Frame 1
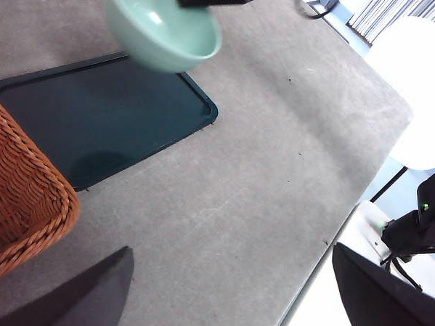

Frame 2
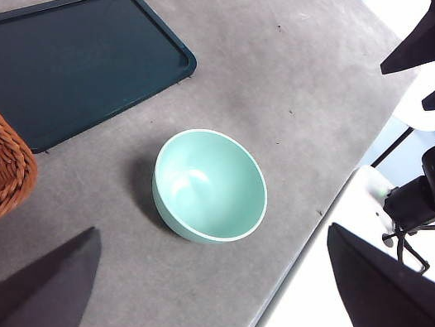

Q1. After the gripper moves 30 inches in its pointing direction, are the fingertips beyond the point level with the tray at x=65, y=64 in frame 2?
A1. yes

